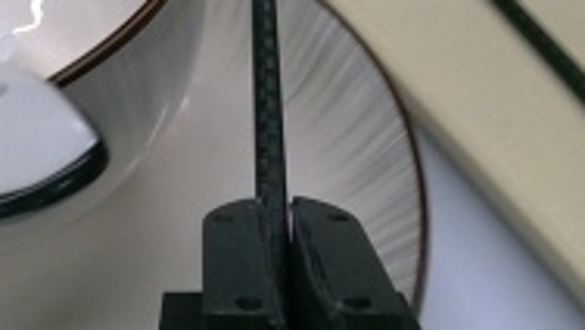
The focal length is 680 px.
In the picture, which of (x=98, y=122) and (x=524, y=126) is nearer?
(x=98, y=122)

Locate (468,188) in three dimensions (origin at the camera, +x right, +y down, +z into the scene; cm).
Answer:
(4.3, 0.6, 17.6)

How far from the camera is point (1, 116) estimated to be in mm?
75

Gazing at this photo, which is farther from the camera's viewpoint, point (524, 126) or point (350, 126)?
point (524, 126)

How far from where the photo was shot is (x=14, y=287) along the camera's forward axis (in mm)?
148

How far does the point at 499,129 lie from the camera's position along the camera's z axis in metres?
0.185

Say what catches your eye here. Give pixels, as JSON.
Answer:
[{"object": "chopstick", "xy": [262, 32]}]

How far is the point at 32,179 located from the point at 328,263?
0.038 metres

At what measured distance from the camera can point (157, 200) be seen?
16.4 centimetres

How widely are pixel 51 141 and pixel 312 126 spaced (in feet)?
0.338

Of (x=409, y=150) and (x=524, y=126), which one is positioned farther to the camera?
(x=524, y=126)

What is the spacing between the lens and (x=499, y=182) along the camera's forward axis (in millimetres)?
166

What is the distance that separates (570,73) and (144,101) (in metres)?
0.127

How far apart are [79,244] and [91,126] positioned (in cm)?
9.1

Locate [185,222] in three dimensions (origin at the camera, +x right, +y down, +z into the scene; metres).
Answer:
(-0.026, 0.014, 0.161)

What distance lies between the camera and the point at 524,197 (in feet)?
0.564

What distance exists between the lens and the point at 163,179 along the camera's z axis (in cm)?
16.8

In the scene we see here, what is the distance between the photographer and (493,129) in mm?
185
